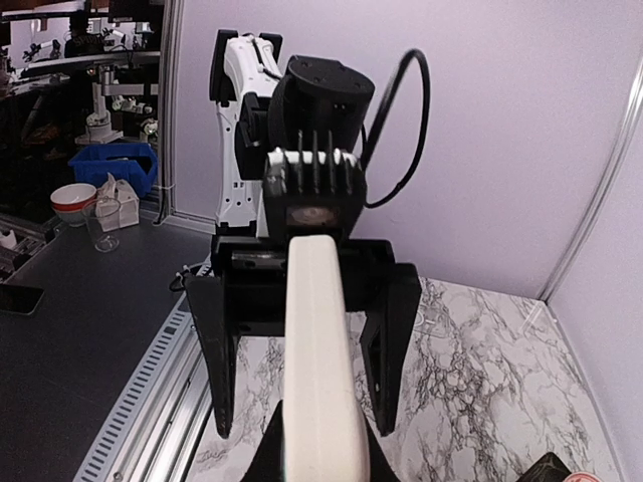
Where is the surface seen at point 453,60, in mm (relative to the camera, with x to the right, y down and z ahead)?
(278, -352, 585)

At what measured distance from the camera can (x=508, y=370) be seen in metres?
0.56

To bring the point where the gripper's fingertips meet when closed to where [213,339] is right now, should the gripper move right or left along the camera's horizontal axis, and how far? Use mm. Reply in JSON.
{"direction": "left", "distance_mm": 48}

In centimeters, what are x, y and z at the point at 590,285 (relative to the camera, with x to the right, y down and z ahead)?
(66.0, 11.2, 63.7)

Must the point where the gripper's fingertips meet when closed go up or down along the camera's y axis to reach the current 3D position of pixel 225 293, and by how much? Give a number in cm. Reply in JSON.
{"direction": "up", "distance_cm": 2.5}

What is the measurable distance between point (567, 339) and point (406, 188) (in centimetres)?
55.0

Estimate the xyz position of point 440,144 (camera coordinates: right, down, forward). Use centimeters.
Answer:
(26.6, -19.8, 67.4)

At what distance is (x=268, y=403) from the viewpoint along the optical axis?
0.45 meters

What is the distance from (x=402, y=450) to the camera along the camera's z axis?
407 mm

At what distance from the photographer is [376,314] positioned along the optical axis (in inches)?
7.34

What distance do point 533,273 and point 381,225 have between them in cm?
45.1

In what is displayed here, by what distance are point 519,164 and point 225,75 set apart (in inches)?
24.76

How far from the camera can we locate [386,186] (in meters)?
0.73

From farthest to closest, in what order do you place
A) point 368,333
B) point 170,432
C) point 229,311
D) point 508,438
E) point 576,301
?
point 576,301 → point 508,438 → point 170,432 → point 368,333 → point 229,311

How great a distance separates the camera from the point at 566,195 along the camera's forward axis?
0.68m

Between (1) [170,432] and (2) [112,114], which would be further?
(2) [112,114]

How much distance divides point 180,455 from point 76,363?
222 mm

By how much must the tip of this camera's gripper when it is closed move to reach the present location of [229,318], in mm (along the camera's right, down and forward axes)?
(-45, -10, 81)

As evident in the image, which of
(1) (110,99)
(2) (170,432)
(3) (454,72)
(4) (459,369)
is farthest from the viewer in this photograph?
(1) (110,99)

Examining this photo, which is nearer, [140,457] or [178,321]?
[140,457]

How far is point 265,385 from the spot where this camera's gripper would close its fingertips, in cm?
41.5

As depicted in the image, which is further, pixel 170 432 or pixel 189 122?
pixel 189 122

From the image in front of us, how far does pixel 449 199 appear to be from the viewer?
728mm

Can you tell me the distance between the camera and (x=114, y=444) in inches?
13.20

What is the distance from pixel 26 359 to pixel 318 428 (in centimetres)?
57.4

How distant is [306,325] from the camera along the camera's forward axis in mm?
95

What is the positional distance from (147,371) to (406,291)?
0.43 m
